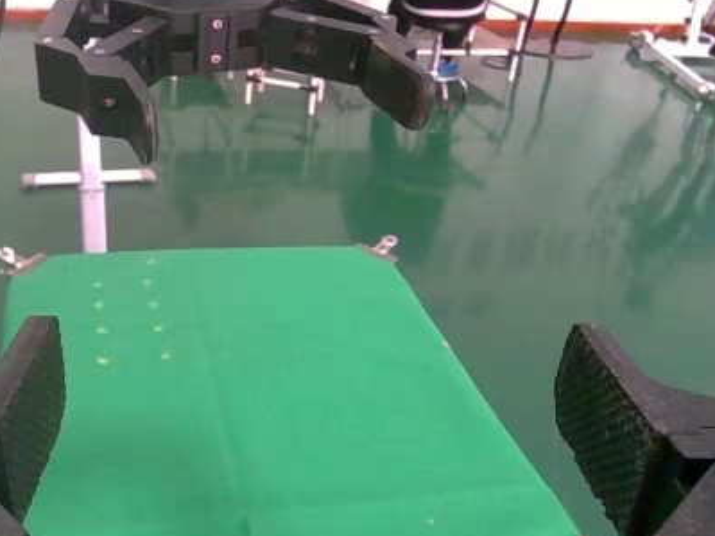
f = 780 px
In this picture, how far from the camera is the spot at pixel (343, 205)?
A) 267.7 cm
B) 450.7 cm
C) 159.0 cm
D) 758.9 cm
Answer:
A) 267.7 cm
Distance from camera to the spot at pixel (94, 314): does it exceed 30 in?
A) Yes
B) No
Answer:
A) Yes
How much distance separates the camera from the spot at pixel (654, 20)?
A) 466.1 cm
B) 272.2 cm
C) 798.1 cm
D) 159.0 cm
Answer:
A) 466.1 cm
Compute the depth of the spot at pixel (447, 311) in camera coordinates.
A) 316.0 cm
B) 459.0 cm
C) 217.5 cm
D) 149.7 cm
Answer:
C) 217.5 cm
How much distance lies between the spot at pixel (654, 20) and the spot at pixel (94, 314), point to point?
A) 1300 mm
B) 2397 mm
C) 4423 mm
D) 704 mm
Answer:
C) 4423 mm
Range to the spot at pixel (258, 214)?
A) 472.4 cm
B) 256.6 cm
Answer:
B) 256.6 cm
